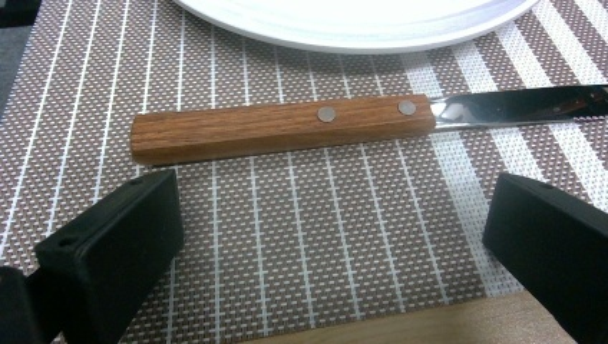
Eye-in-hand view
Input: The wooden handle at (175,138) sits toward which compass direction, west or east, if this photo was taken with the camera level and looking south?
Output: east
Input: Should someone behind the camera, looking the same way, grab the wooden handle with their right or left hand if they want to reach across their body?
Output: right
